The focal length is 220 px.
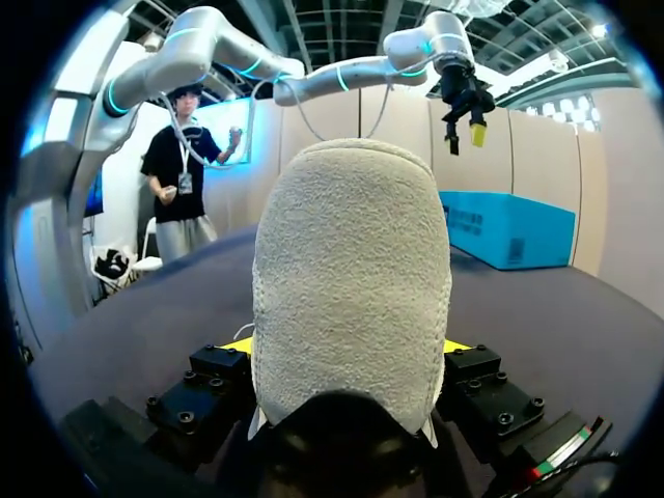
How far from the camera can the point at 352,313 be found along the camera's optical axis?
55mm

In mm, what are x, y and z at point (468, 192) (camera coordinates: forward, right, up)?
(431, 280, 145)

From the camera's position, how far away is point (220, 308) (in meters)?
0.203

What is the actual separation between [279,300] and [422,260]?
1.67 inches

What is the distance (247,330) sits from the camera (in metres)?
0.172

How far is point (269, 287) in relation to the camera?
61mm

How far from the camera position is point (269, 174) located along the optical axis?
1.786m

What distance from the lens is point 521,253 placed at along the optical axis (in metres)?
0.323

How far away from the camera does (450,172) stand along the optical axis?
1669 mm

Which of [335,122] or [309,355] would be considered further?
[335,122]

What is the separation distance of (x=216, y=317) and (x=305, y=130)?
1815 mm

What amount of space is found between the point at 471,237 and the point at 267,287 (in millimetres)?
476

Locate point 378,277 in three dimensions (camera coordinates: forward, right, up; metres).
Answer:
(0.057, 0.008, -0.006)

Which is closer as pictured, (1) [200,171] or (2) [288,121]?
(1) [200,171]

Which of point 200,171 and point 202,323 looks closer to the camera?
point 202,323

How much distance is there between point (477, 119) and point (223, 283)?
1.551 ft

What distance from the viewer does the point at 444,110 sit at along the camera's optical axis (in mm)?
1515

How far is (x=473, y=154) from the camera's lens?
1535mm

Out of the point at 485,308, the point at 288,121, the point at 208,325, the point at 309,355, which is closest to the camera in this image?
the point at 309,355

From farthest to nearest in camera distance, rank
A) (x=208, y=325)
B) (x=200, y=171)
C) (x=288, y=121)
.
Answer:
(x=288, y=121), (x=200, y=171), (x=208, y=325)

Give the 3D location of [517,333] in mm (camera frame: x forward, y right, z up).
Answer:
(156, 168, -77)

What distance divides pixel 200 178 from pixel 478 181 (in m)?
2.128

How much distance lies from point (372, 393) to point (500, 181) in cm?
211.6
